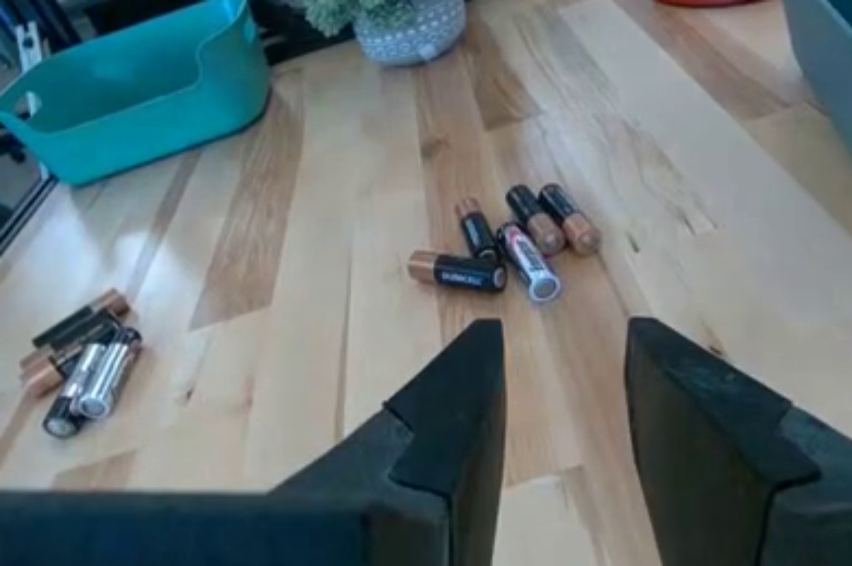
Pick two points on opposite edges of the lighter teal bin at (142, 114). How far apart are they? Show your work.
Actual span ~ 19.7 cm
Opposite edges: (17, 137), (262, 52)
Span in the image = sqrt((262 - 17)**2 + (137 - 52)**2) = 259 px
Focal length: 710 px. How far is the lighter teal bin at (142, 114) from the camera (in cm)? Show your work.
Distance from the camera = focal length * actual span / span in the image = 710 * 19.7 / 259 = 54.0 cm
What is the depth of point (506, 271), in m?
0.33
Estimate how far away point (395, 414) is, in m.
0.07
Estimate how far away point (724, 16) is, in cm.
49.9
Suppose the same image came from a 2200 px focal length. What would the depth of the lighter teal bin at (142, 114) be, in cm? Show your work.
Distance from the camera = focal length * actual span / span in the image = 2200 * 19.7 / 259 = 167.3 cm
